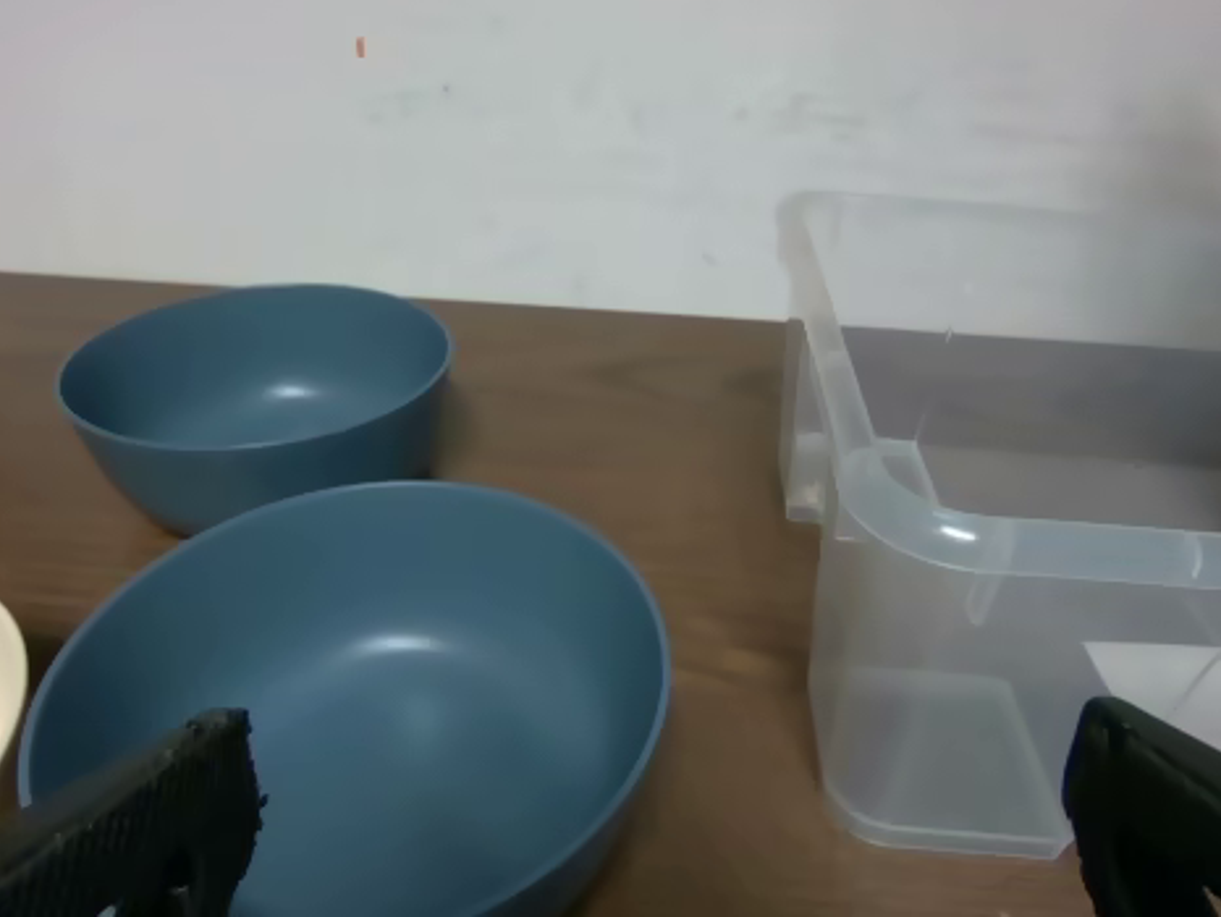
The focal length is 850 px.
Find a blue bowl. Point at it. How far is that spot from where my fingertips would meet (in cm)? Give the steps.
Where the fingertips would meet: at (637, 748), depth ≈ 9.5 cm
Blue bowl: at (252, 396), depth ≈ 46.1 cm
Ahead = object depth - fingertip depth = 46.1 - 9.5 = 36.6 cm
Right of the fingertips ≈ -21.3 cm
Down from the fingertips ≈ -6.1 cm
Total distance = √(ahead² + right² + down²) = √(36.6² + (-21.3)² + (-6.1)²) = 42.8 cm
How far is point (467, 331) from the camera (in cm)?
57.5
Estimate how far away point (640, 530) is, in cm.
40.1
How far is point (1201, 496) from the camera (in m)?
0.439
